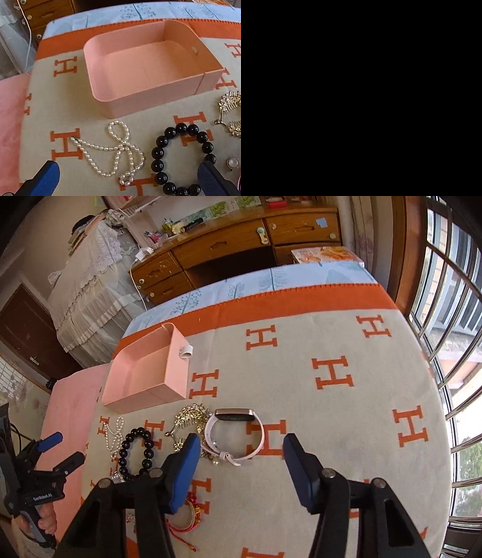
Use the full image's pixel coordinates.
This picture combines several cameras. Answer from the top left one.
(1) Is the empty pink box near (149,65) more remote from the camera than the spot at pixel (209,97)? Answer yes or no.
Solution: yes
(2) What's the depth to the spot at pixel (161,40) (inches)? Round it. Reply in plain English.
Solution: That's 12 in.
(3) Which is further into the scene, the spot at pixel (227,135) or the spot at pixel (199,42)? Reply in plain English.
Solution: The spot at pixel (199,42) lies farther out.
